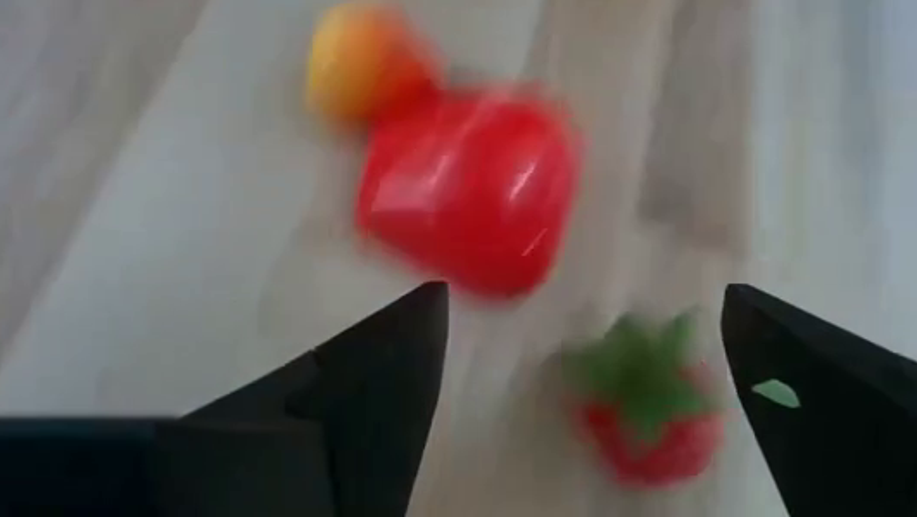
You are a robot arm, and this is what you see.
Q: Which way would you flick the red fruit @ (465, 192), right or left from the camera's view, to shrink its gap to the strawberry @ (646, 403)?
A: right
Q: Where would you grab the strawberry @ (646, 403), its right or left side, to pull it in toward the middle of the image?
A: left
